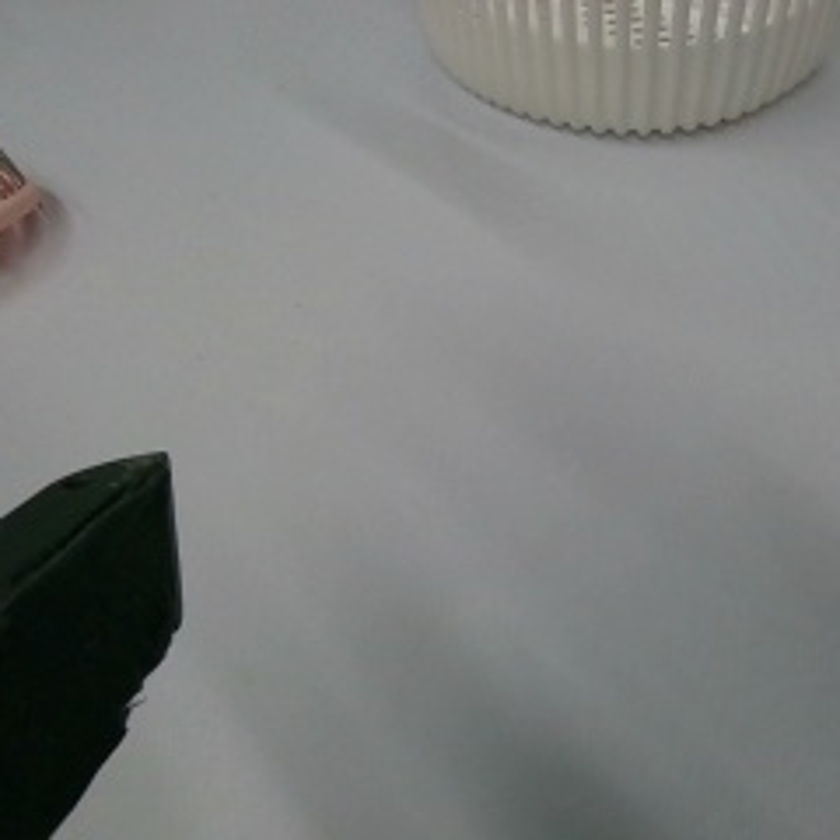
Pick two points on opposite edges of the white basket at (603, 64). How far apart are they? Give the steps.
Real size ~ 12.4 cm
Opposite edges: (442, 66), (817, 66)
Apparent size = 817 - 442 = 375 px
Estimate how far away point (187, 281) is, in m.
0.232
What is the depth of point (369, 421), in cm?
19.1
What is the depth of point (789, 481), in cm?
16.6
